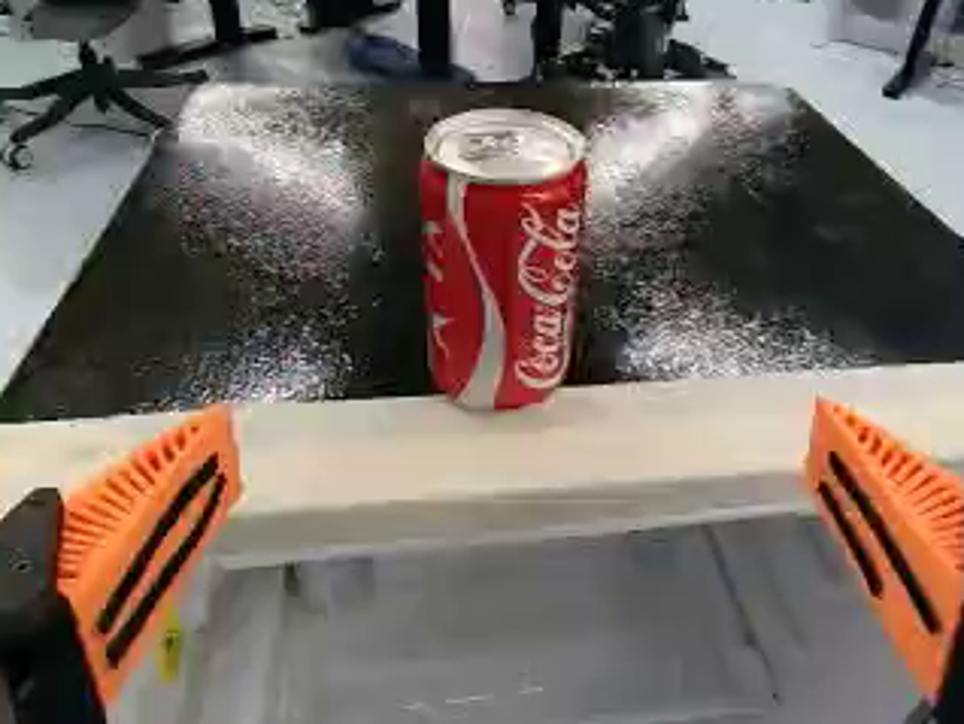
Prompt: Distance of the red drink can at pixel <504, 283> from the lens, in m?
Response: 0.246 metres

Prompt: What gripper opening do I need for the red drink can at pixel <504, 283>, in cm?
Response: 5.5 centimetres

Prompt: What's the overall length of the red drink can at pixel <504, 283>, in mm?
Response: 112 millimetres

